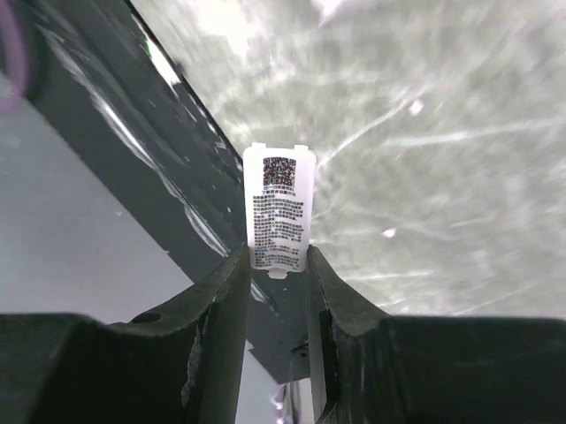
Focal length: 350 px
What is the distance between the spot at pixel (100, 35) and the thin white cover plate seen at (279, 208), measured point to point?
I'd say 0.22 m.

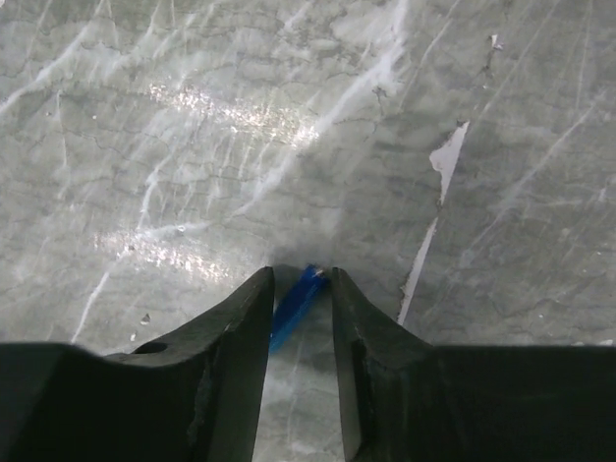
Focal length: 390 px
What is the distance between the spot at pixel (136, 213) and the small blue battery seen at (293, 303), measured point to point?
I'd say 0.07 m.

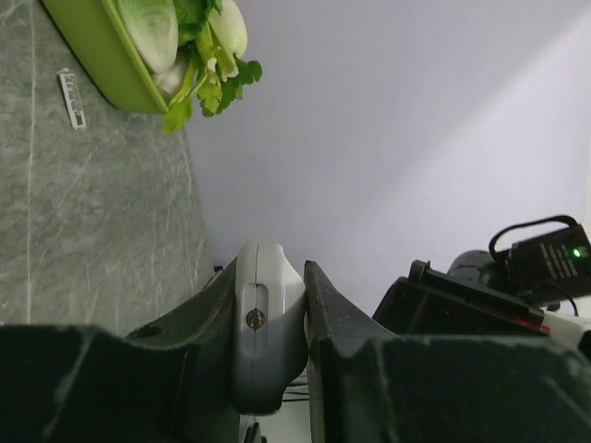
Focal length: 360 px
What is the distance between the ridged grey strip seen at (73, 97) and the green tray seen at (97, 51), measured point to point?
I'd say 0.06 m.

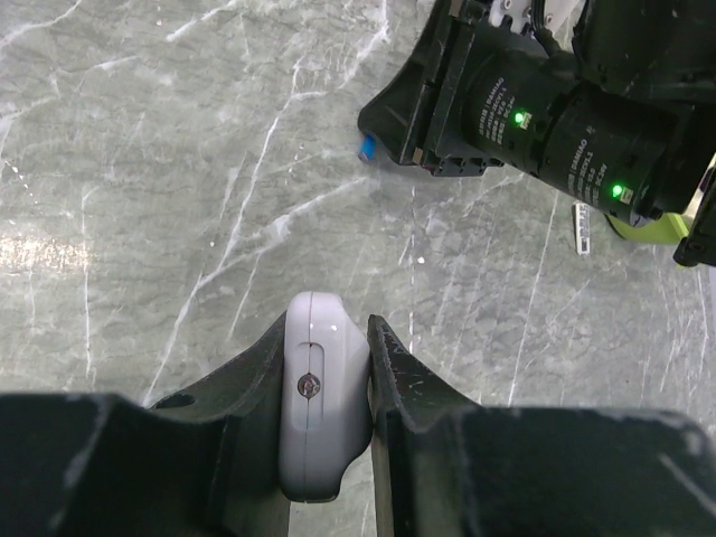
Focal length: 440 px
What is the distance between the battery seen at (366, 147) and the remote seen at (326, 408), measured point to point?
I'd say 0.26 m.

